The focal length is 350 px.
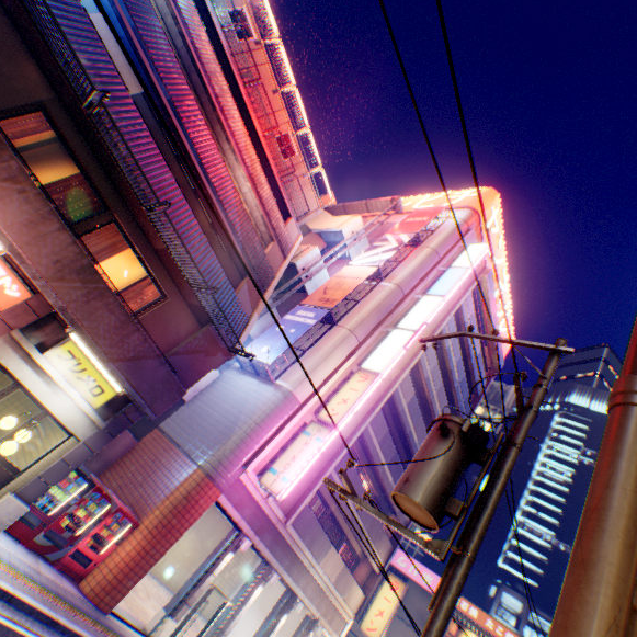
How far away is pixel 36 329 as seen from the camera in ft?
30.4

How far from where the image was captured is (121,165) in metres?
8.98

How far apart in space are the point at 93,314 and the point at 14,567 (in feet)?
21.0

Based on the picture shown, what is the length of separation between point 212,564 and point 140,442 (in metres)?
5.90

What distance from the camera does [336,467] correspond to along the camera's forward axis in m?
17.7

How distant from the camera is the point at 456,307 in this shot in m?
24.5

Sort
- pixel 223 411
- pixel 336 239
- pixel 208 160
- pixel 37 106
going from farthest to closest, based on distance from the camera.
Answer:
pixel 336 239 > pixel 223 411 > pixel 208 160 > pixel 37 106

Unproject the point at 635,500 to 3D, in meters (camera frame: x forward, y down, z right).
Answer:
(1.35, 0.71, 1.25)

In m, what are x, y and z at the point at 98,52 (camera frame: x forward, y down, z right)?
(9.11, -6.88, -5.66)

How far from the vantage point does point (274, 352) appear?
1660 centimetres

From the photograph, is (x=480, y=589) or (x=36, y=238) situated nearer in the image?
(x=36, y=238)

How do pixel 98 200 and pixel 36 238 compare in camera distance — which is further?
pixel 98 200

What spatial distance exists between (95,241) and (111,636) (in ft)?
37.0

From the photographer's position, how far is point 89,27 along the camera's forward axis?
9.01 m

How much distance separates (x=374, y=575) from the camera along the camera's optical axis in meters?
22.0

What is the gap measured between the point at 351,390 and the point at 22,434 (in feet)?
38.3

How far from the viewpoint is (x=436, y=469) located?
5.24m

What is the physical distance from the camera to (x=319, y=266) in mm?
22248

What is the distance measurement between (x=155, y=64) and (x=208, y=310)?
26.4 feet

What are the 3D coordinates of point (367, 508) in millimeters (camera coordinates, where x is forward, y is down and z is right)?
(5482, 2936, 777)

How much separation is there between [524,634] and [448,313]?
159 ft

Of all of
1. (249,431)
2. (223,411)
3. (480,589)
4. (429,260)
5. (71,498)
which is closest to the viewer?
(71,498)

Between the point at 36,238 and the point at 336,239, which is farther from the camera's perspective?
the point at 336,239
